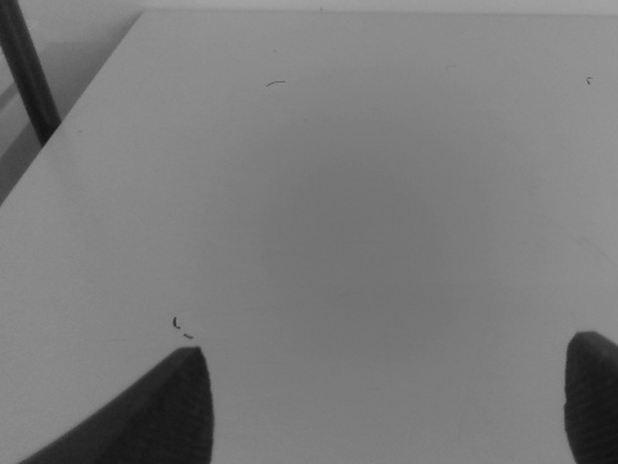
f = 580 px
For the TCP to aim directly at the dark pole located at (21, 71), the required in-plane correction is 234 mm to the left and 34 mm up.
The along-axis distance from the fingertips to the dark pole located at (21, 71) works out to 294 mm.
